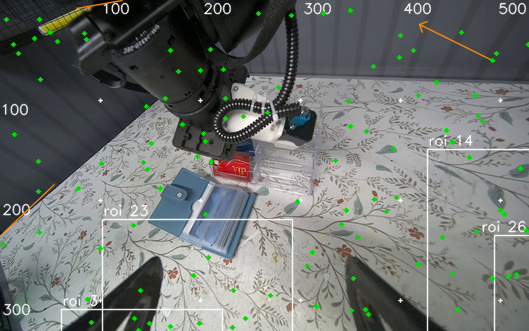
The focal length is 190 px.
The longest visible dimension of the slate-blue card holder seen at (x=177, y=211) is 6 inches.
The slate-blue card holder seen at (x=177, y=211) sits 12 inches from the camera.
